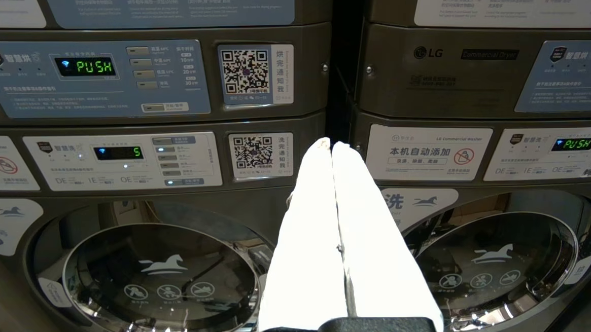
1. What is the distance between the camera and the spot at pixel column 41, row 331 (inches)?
35.2in
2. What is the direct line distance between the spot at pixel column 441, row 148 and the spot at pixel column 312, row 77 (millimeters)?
246mm
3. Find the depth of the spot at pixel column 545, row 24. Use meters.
0.430m
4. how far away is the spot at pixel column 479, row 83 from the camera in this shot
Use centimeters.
47.8cm
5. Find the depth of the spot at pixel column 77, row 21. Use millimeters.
407mm
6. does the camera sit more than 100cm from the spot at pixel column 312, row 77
No
